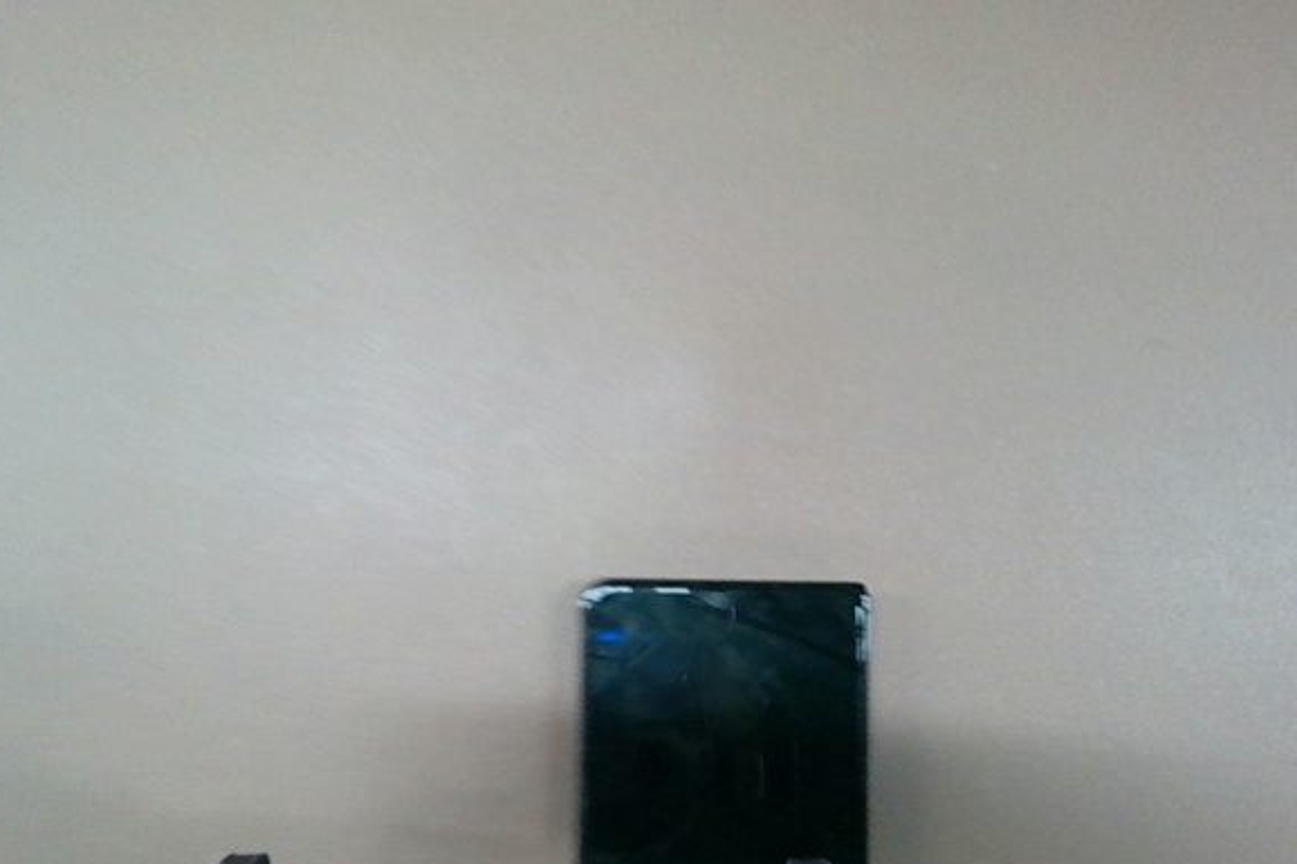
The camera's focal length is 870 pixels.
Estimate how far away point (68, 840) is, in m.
0.230
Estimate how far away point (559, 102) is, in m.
0.234
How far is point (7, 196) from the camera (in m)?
0.237
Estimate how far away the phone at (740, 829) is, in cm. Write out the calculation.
Physical size ≈ 6.7 cm
Endpoints: (583, 827), (868, 832)
Apparent size = √((868 - 583)² + (832 - 827)²) = 285 px
Distance = focal length × physical size / apparent size = 870 × 6.7 / 285 = 20.5 cm
